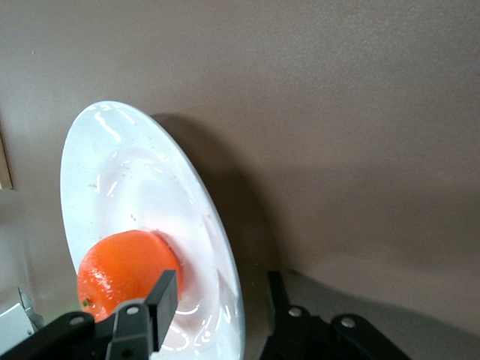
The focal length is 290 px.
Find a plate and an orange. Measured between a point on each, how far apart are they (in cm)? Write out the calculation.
Plate: pixel (127, 176), depth ≈ 23.1 cm
Orange: pixel (121, 269), depth ≈ 18.8 cm
Offset across the image ≈ 6.3 cm
Depth offset = 23.1 - 18.8 = 4.3 cm
Total distance = √(offset across the image² + depth offset²) = √(6.3² + 4.3²) = 7.6 cm
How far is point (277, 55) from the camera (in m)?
0.141
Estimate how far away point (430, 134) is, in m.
0.108
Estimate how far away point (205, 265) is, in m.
0.194
